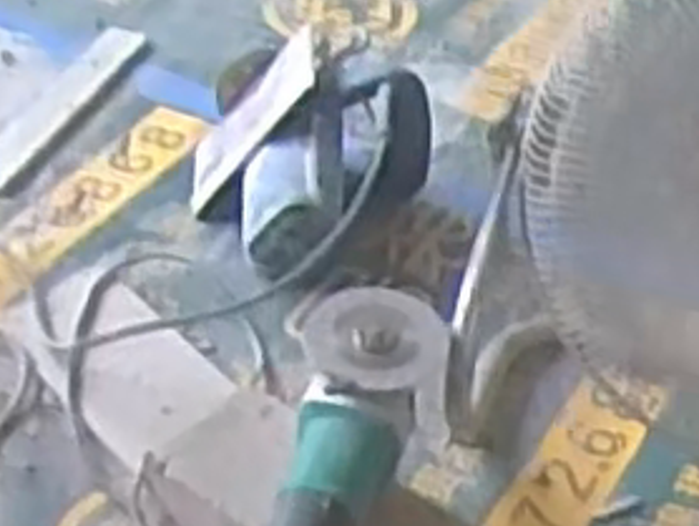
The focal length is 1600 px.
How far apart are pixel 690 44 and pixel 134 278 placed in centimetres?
68.1

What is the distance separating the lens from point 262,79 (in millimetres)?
1376

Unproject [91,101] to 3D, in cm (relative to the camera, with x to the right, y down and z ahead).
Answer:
(-23.6, -14.8, 149.8)

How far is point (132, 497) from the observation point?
1.121m

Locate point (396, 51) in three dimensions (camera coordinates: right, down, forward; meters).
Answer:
(0.047, -0.213, 1.615)

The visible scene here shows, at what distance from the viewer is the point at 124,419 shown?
118.6 centimetres

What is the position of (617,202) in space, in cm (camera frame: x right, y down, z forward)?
(27.4, -6.2, 162.0)

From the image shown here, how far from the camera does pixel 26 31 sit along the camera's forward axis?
159.2cm

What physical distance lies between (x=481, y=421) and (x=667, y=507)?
0.153 metres

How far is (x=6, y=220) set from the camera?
1.362 meters

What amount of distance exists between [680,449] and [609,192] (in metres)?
0.505

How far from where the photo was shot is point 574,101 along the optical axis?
64.42 inches

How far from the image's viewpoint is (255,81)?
1.385 meters

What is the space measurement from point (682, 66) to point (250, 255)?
588 millimetres

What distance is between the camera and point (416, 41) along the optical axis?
64.37 inches

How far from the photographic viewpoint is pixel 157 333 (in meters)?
1.265
